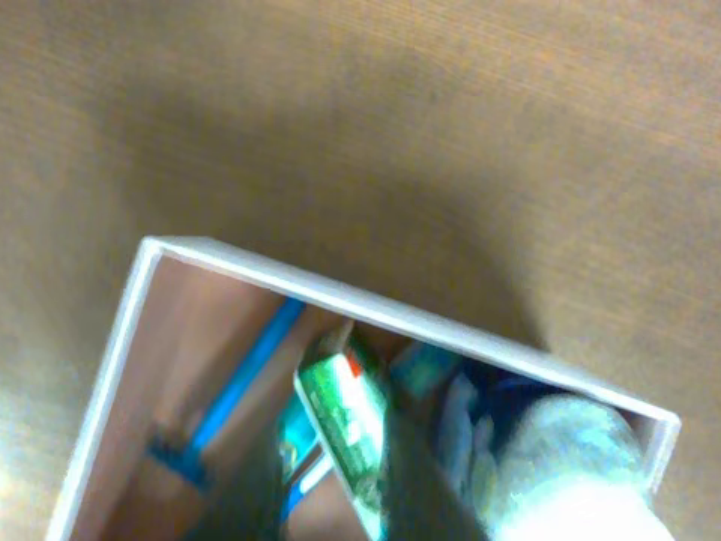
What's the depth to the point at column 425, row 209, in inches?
About 10.3 inches from the camera.
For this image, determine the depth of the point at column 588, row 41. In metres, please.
Looks like 0.265 metres.
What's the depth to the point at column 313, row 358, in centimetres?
21.2 centimetres or so.
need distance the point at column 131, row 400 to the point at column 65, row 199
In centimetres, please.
They're about 12.2 centimetres apart.
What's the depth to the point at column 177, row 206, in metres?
0.252 metres or so.
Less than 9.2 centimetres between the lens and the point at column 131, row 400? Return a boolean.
false
